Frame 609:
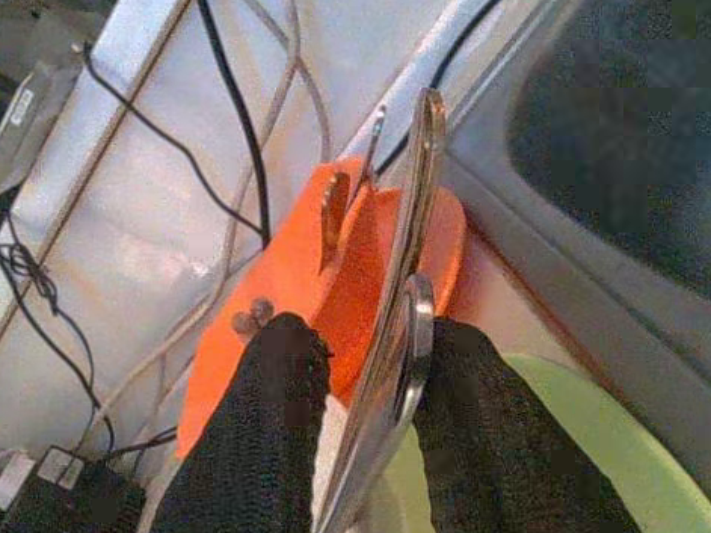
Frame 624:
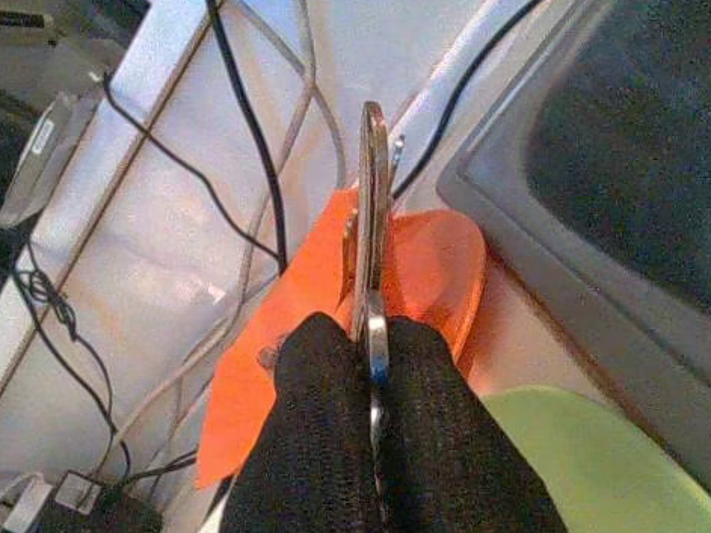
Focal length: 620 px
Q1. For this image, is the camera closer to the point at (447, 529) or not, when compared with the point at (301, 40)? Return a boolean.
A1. true

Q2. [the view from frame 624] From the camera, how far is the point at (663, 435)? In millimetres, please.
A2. It's 158 mm away.

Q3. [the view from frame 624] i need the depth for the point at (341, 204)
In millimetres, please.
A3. 383 mm, roughly.

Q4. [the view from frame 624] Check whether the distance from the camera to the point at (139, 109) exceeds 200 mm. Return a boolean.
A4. true

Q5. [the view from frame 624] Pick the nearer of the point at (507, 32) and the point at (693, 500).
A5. The point at (693, 500) is closer to the camera.

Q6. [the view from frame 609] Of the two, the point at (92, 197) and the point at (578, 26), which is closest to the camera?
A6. Closer: the point at (578, 26)

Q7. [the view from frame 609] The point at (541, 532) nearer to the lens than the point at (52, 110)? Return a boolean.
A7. true

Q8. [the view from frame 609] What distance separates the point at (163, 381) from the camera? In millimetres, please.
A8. Somewhere near 558 mm.

